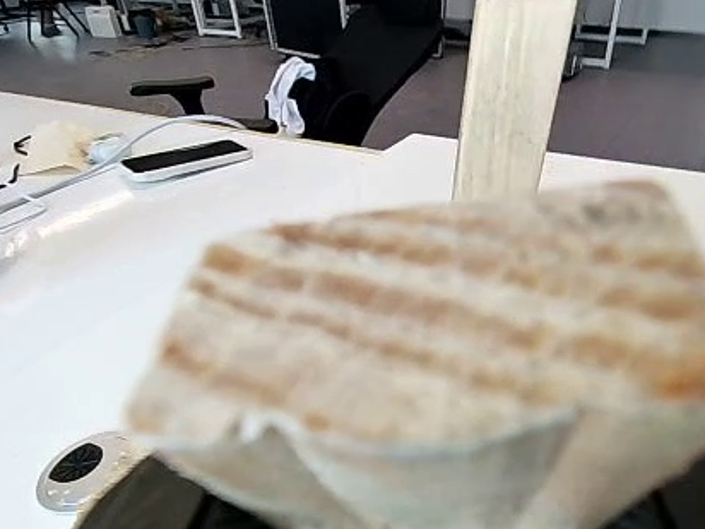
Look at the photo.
Quick one: how much further out is the point at (48, 401) than the point at (29, 504)? Depth difference is 7.5 cm.
I'm trying to tell which is farther from the camera, the point at (622, 505) or the point at (60, 406). The point at (60, 406) is further.
Compute the depth of the point at (108, 343) in camera coordinates. Close to 44.0 cm.
i need the depth for the point at (81, 254) I'd estimate 57.8 cm.
How far off is the point at (189, 211) from whoever took this picture? Depth: 63.6 cm.
Estimate how far the point at (29, 504) lies from the point at (48, 401) in the physical scene. About 9.0 cm, straight-line.
